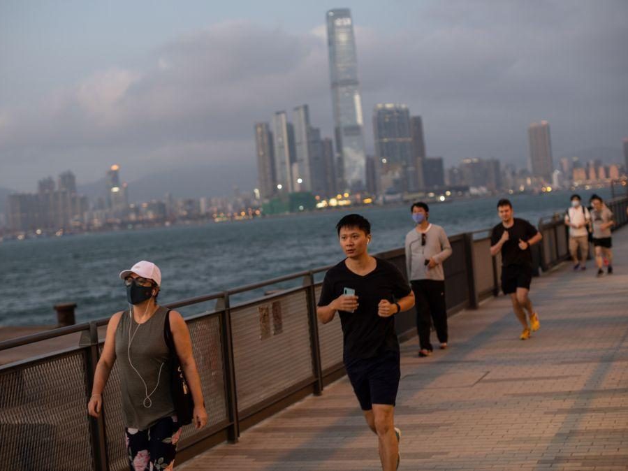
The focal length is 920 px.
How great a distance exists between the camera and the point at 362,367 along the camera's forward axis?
5.99m

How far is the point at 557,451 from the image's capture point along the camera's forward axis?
22.5 ft

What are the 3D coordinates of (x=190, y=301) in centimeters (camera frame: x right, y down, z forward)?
(-104, 56, 773)

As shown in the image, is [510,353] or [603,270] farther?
[603,270]

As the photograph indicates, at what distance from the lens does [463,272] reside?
1605 cm

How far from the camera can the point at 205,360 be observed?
7812 mm

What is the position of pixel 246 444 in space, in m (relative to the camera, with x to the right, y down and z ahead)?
(-0.59, 1.84, 8.10)

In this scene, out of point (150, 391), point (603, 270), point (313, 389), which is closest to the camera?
point (150, 391)

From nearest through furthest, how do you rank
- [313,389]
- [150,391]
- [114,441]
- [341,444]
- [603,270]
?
[150,391]
[114,441]
[341,444]
[313,389]
[603,270]

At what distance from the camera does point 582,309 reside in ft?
48.5

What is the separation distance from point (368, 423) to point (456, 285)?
9.68 metres

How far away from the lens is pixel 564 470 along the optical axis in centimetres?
635

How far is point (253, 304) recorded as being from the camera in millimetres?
8703

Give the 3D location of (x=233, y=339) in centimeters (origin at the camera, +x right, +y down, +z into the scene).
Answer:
(-73, 95, 834)

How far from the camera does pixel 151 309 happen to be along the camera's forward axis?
5335 millimetres

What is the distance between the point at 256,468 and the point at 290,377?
2.20 m

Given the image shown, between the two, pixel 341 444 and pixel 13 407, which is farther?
pixel 341 444

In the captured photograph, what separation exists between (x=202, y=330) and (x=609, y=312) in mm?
8397

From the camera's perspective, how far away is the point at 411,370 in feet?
35.9

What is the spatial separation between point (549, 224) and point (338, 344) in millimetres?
13479

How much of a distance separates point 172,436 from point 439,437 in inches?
123

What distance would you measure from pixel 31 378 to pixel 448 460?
315 cm
